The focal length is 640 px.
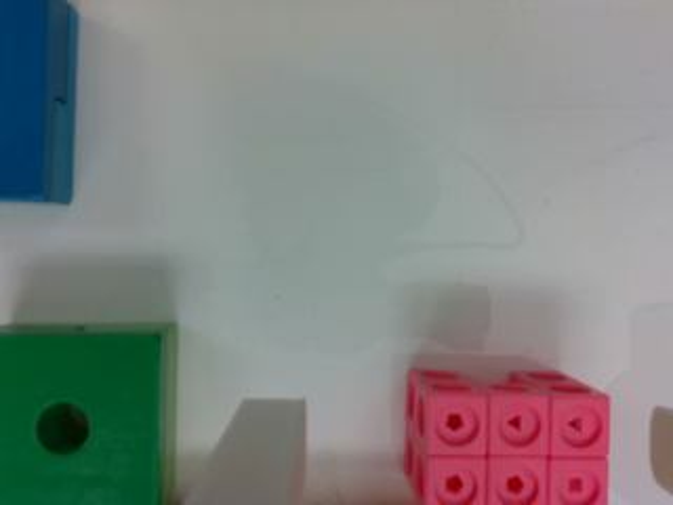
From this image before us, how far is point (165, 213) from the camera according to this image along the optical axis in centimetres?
23.7

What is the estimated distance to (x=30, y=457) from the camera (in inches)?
8.13

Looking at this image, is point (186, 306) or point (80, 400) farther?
point (186, 306)

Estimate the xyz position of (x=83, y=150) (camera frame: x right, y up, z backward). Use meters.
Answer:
(-0.092, 0.036, -0.235)

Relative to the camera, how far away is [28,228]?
9.21 inches

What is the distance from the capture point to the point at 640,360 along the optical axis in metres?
0.25

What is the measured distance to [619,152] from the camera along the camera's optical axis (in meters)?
0.25

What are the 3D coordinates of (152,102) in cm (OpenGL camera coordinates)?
(-6.8, 5.4, -23.6)

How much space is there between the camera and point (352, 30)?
9.45 inches

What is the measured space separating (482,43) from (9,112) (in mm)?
166

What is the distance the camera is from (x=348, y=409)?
0.24m

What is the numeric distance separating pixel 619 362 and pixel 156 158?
0.19 m

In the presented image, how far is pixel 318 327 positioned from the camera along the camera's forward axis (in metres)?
0.24

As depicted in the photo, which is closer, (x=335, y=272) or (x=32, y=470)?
(x=32, y=470)

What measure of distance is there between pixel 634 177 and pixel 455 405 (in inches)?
4.52

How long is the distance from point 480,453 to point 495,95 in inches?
5.07

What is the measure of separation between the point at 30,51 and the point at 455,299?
16.8 cm

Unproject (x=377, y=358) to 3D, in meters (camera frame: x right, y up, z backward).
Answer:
(0.015, -0.040, -0.241)

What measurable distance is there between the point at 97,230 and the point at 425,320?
0.12 meters

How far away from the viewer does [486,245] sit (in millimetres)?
243

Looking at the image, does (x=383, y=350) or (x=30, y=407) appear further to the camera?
(x=383, y=350)
